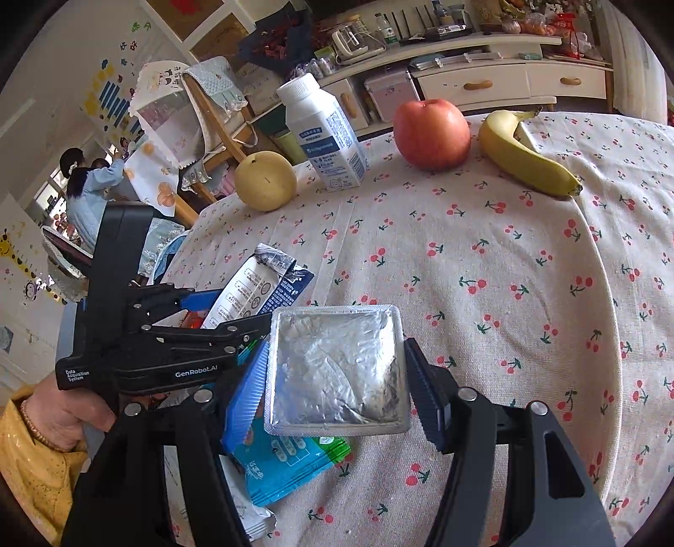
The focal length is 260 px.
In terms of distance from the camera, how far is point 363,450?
0.417 feet

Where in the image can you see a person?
(88,189)

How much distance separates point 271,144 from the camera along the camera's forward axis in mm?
1464

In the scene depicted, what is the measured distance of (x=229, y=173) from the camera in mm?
1678

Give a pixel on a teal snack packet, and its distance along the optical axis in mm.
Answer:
(286, 467), 120 mm

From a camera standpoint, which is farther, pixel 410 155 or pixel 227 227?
pixel 227 227

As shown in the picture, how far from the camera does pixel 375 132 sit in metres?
1.19

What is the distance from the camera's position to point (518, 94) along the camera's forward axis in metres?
0.75

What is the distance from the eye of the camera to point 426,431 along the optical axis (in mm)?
72

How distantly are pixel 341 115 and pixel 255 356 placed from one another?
0.795ft

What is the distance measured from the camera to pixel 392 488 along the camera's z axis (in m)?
0.11

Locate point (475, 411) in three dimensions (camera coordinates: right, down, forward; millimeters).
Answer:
(41, 39, 62)

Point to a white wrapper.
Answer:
(248, 517)

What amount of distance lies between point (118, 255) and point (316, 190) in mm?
252

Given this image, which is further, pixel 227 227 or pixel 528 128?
pixel 227 227

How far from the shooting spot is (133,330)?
4.51 inches

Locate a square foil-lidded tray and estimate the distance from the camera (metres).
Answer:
(337, 370), 0.103 metres

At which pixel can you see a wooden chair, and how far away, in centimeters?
[215, 122], 101.1 centimeters

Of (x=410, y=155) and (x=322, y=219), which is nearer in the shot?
(x=410, y=155)

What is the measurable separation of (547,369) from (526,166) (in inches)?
6.08

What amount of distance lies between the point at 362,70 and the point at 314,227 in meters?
1.11

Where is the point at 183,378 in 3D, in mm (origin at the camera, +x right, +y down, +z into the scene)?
(-85, 54, 115)
